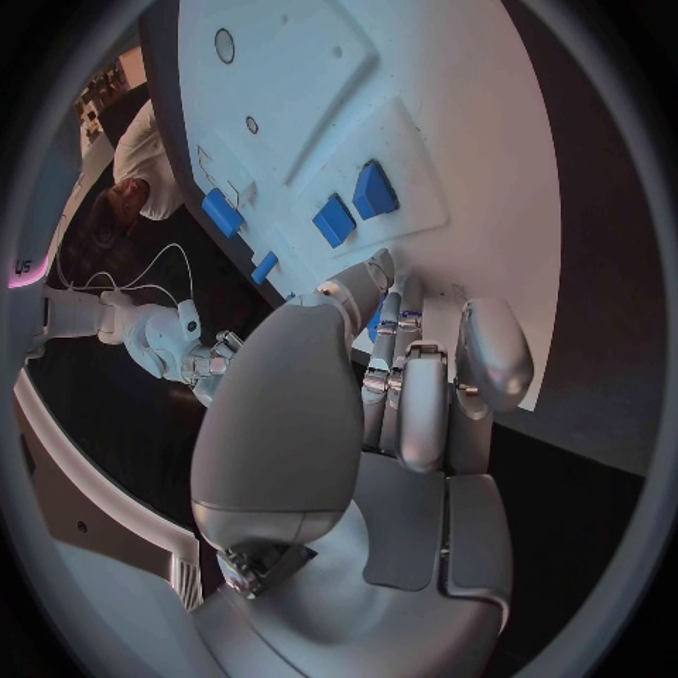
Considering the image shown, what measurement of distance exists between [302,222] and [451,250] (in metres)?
0.119

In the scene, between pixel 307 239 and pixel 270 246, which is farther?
pixel 270 246

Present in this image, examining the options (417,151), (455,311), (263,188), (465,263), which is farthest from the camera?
(263,188)

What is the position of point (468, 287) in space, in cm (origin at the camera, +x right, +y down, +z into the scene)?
(7.9, -2.7, 10.5)

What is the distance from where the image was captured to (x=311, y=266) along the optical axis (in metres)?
0.217

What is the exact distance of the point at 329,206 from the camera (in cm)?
10.7

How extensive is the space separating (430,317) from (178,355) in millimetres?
395

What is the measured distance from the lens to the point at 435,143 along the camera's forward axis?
0.198ft

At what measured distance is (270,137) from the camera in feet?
0.330

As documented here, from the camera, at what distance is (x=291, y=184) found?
13.6 centimetres

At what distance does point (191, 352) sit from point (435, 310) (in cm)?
38.2

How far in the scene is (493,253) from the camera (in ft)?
0.258

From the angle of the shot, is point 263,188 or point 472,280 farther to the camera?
point 263,188

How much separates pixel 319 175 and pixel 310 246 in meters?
0.082

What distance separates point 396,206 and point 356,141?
0.033 meters

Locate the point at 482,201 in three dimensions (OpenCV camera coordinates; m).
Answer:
(0.063, -0.051, 0.065)

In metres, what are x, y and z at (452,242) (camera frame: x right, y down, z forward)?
(0.061, -0.044, 0.092)

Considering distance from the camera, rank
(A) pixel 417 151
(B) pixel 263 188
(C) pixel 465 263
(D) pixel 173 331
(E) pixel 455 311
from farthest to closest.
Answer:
(D) pixel 173 331 → (B) pixel 263 188 → (E) pixel 455 311 → (C) pixel 465 263 → (A) pixel 417 151

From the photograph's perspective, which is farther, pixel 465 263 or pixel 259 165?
pixel 259 165

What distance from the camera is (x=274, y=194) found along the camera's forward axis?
6.21 inches

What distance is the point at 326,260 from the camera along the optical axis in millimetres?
184

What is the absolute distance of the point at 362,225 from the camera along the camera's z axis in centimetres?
11.5
